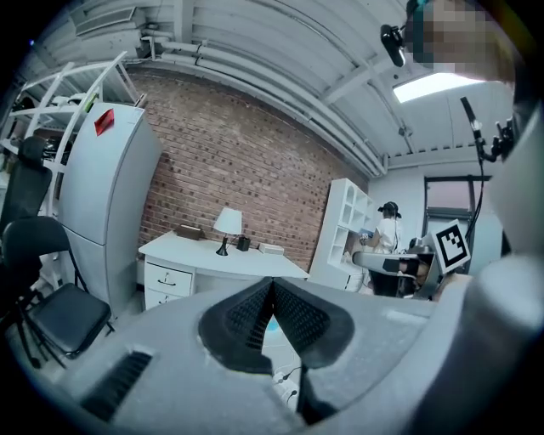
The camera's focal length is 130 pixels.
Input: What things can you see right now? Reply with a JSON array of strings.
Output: ["gripper fingers", "white desk with drawers", "table lamp", "white fridge", "black folding chair", "white shelving unit", "brick wall", "ceiling pipes", "ceiling light", "black-and-white square marker", "people"]
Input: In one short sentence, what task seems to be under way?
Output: People seem to be working with hand-held grippers and head-mounted gear, but the exact task isn't clear from this view.
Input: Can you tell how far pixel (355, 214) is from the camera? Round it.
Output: Pixel (355, 214) has a depth from the camera of 6 ft.
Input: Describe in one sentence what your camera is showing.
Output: A wide-angle view past dark gripper fingers shows a room with a brick wall, a white desk with a lamp, a white fridge, black chairs, white shelves and people wearing head-mounted gear.
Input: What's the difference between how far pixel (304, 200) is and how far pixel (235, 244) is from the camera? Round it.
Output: Pixel (304, 200) sits deeper in the scene than pixel (235, 244), by 1 ft.
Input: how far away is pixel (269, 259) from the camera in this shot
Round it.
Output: Looking through the camera, pixel (269, 259) is about 4 ft away.
